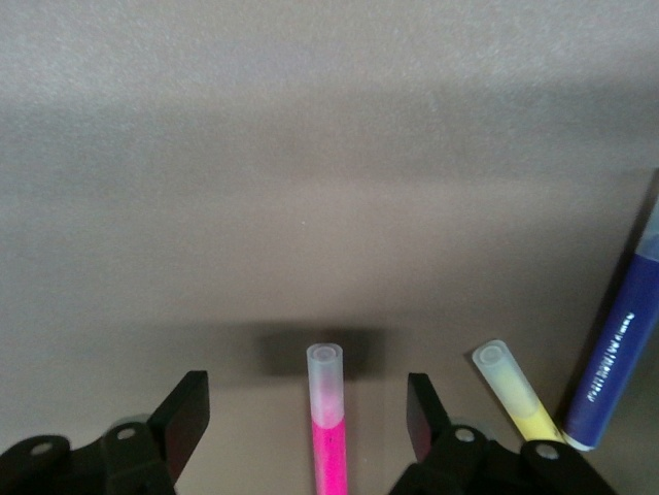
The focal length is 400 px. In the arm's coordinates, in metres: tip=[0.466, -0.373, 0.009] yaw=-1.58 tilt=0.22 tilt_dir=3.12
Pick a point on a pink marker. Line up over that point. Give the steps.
Pink marker: pixel (323, 358)
Spot straight below the gripper: (309, 381)
Gap right in the picture ≈ 0.007 m
Gap up in the picture ≈ 0.012 m
Picture right, in the arm's axes = (cos(yaw), sin(yaw)) = (cos(-1.58), sin(-1.58)) = (-0.009, -1.000)
Picture up, in the arm's axes = (-sin(yaw), cos(yaw)) = (1.000, -0.009)
Move = gap right * picture right + gap up * picture up = 0.007 * (-0.009, -1.000) + 0.012 * (1.000, -0.009) = (0.012, -0.007) m
New position = tip + move = (0.466, -0.373) + (0.012, -0.007) = (0.478, -0.380) m
Distance to move = sqrt(0.012^2 + (-0.007)^2) = 0.014 m
Lined up before moving (within 0.02 m)? 0.014 < 0.02, so yes
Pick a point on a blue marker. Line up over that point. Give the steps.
Blue marker: pixel (632, 317)
Spot straight below the gripper: (309, 381)
Gap right in the picture ≈ 0.134 m
Gap up in the picture ≈ 0.033 m
Picture right, in the arm's axes = (cos(yaw), sin(yaw)) = (cos(-1.58), sin(-1.58)) = (-0.009, -1.000)
Picture up, in the arm's axes = (-sin(yaw), cos(yaw)) = (1.000, -0.009)
Move = gap right * picture right + gap up * picture up = 0.134 * (-0.009, -1.000) + 0.033 * (1.000, -0.009) = (0.032, -0.134) m
New position = tip + move = (0.466, -0.373) + (0.032, -0.134) = (0.498, -0.507) m
Distance to move = sqrt(0.032^2 + (-0.134)^2) = 0.138 m
Lined up before moving (within 0.02 m)? 0.138 >= 0.02, so no
